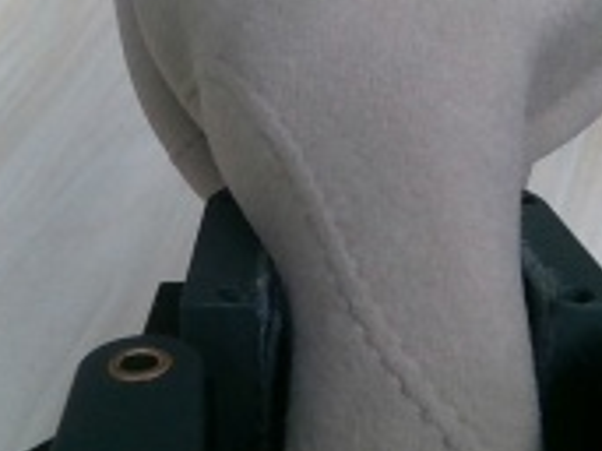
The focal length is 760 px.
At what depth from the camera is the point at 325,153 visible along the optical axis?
80mm

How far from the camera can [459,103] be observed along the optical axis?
82 millimetres

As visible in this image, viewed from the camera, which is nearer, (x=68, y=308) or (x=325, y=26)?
(x=325, y=26)

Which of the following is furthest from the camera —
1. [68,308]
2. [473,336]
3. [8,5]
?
[8,5]

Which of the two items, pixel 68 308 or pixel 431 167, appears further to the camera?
pixel 68 308

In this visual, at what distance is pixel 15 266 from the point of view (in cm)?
23.4

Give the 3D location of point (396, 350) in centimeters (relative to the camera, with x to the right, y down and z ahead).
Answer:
(0.9, 1.2, 7.6)

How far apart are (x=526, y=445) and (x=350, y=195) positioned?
0.030 metres

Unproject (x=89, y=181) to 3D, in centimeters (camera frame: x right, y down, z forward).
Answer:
(-6.9, -1.5, 24.9)

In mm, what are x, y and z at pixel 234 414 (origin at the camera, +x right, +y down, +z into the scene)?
(-7, 19, 80)

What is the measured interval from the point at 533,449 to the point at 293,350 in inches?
1.01

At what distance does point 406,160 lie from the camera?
80 mm

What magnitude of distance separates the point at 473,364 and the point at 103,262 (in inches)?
7.10

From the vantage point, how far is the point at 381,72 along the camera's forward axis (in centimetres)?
8.1

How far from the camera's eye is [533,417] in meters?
0.077

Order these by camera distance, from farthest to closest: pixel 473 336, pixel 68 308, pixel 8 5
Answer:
pixel 8 5
pixel 68 308
pixel 473 336

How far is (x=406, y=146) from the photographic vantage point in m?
0.080

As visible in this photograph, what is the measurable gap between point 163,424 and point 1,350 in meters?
0.176

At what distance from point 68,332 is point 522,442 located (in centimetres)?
17.8

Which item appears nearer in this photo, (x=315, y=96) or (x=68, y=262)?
(x=315, y=96)

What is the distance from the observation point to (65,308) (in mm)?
231

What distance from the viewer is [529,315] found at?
83 mm
